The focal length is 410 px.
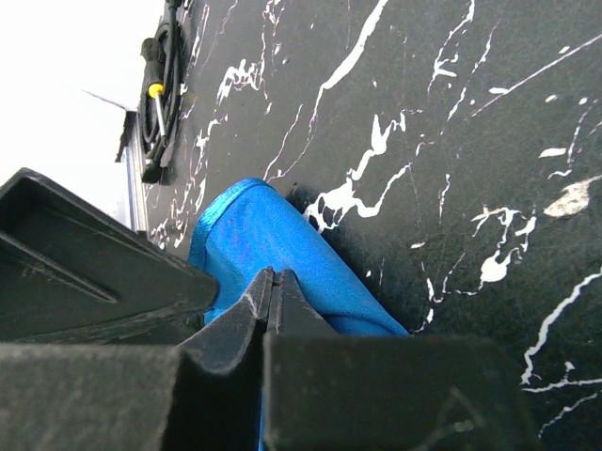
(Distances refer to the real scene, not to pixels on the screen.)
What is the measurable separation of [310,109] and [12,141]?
0.51 m

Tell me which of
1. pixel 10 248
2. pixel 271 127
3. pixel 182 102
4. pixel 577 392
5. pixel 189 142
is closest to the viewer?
pixel 577 392

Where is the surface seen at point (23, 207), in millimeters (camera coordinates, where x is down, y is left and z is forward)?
(-6, 97, 140)

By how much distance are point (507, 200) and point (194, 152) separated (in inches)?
9.75

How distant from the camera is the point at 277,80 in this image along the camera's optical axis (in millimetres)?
197

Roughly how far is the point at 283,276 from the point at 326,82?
0.08 m

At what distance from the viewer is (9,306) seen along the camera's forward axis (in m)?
0.13

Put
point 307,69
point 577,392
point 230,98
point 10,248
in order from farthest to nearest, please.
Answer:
point 230,98, point 307,69, point 10,248, point 577,392

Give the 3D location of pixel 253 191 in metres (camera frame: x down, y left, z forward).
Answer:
(-0.014, 0.019, 0.164)

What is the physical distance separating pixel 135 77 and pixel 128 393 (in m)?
0.54

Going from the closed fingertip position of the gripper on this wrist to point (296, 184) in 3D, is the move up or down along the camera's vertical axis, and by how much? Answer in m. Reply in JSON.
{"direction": "up", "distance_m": 0.036}

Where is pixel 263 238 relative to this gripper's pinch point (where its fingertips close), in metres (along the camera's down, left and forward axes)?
(-0.014, 0.004, 0.003)

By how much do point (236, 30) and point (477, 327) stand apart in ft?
0.73

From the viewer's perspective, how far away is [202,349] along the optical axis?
7.5 centimetres

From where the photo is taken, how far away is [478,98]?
4.06 inches

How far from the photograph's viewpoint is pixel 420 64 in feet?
0.39

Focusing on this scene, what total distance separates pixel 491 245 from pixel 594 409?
38 mm

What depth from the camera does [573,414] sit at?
79 millimetres

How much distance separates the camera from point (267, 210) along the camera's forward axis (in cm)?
15.6

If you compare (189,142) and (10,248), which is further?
(189,142)

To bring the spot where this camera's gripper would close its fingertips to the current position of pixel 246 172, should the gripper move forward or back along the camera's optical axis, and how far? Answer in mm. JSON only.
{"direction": "forward", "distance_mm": 69}

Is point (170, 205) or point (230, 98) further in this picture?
point (170, 205)

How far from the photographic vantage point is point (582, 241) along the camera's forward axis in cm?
8.1

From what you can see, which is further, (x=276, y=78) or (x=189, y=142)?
(x=189, y=142)

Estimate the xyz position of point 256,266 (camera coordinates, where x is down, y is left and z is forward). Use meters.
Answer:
(0.015, 0.017, 0.153)

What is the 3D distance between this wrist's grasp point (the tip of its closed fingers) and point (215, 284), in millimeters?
22

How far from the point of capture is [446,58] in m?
0.11
